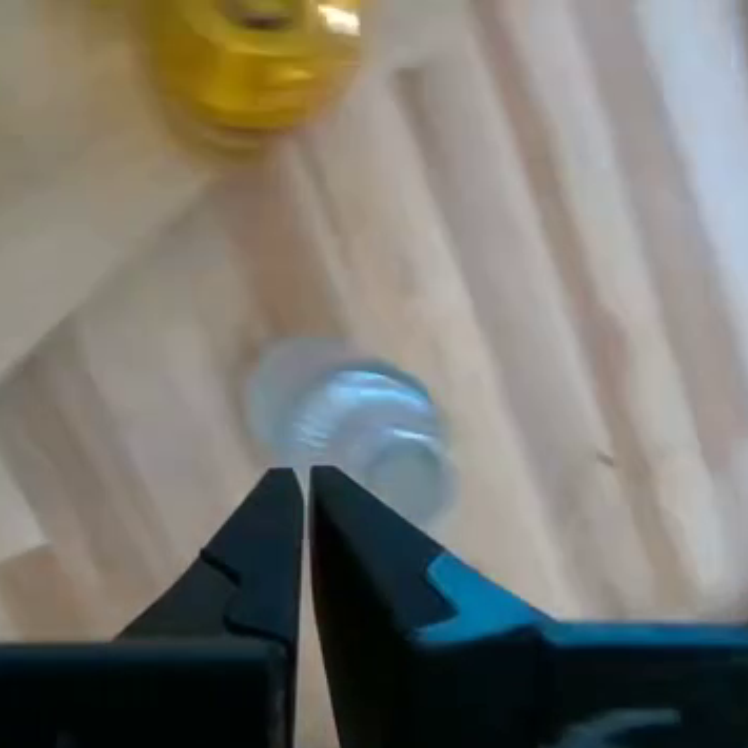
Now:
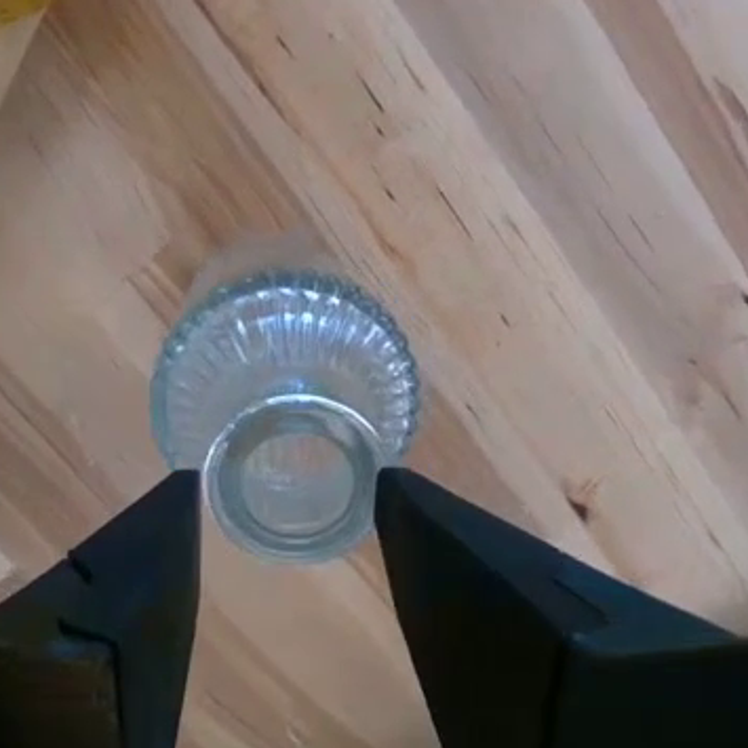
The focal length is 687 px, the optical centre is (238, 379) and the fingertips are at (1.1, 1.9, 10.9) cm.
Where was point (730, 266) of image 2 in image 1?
[600, 437]
